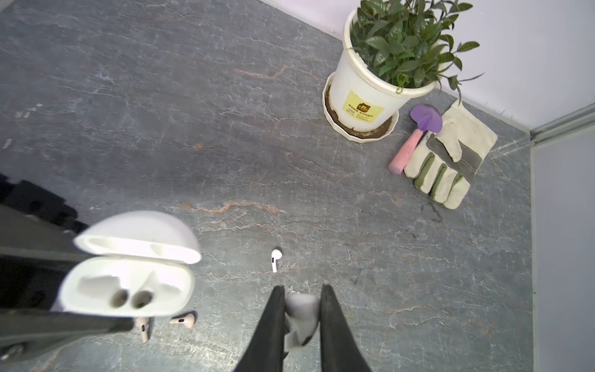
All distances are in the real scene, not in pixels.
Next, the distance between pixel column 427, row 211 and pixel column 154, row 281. 45.1 cm
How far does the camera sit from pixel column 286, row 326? 9.6 cm
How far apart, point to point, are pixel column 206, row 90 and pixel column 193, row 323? 36.7 cm
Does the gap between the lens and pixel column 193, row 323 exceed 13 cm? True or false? true
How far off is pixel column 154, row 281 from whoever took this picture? 9.3 cm
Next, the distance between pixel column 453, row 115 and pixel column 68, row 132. 75.4 cm
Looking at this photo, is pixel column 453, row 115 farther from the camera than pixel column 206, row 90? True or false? true
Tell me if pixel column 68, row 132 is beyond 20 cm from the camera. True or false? true
